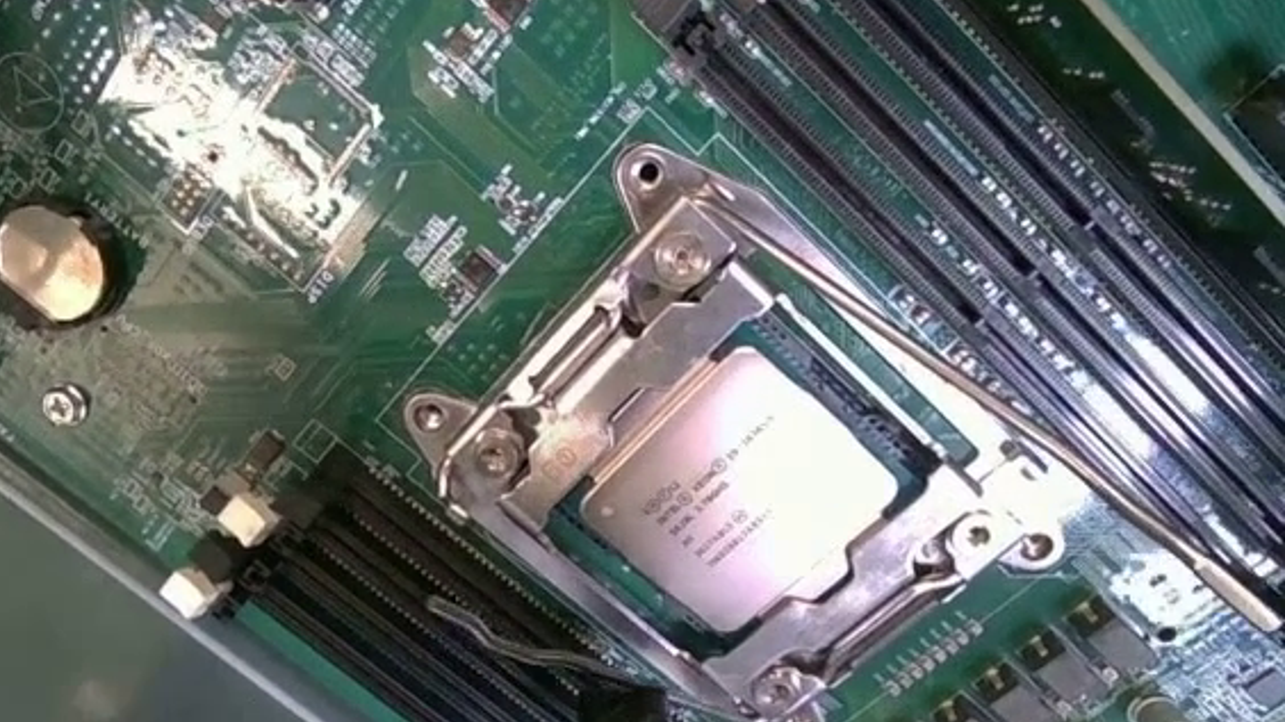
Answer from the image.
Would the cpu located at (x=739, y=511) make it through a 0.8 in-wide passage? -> No.
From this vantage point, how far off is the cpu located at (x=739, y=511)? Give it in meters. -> 0.155
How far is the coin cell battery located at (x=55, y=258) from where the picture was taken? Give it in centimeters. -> 15.3
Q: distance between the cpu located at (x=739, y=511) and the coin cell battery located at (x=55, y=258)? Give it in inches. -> 4.9
